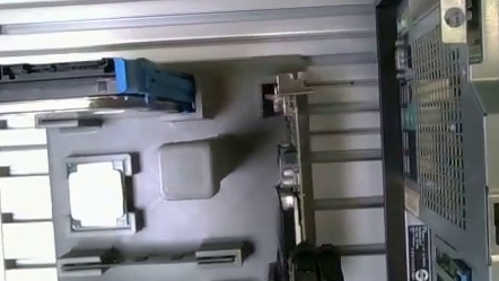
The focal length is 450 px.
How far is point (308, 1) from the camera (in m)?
0.364
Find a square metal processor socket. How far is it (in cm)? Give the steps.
Location: (97, 178)
Endpoints: (99, 155), (103, 230)
Apparent size = √((103 - 99)² + (230 - 155)²) = 75 px
Real size ≈ 6.0 cm
Distance from the camera = focal length × real size / apparent size = 450 × 6.0 / 75 = 36.0 cm
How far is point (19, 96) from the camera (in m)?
0.214
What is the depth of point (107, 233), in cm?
35.5
